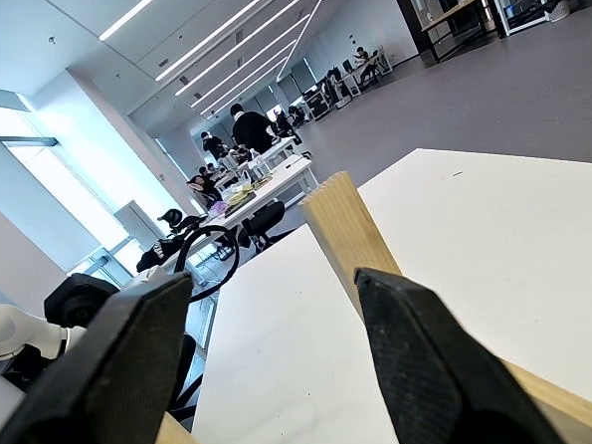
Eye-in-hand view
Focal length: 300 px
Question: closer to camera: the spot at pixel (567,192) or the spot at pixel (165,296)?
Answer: Should be the spot at pixel (165,296).

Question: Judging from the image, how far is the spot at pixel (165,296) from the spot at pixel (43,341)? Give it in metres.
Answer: 0.386 m or so.

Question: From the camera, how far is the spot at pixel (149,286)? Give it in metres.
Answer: Maybe 0.078 m.

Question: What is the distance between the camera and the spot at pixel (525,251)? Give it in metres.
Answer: The camera is 0.357 m from the spot at pixel (525,251).

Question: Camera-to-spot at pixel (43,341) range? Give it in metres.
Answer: Depth: 0.331 m.

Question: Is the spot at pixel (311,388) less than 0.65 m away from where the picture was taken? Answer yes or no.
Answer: yes

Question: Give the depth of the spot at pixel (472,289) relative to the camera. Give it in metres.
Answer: Roughly 0.355 m from the viewpoint.

